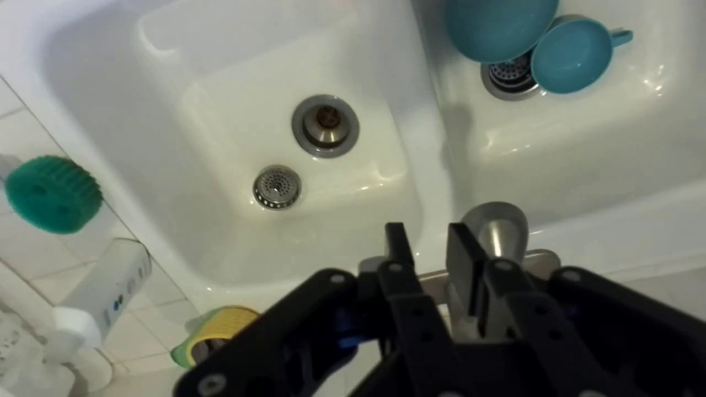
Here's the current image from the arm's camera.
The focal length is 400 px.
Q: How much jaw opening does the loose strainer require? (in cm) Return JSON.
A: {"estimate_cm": 8.0}
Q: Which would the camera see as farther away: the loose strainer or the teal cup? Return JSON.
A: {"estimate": "loose strainer"}
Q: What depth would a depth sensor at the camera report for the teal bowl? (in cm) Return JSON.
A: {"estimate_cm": 53.9}
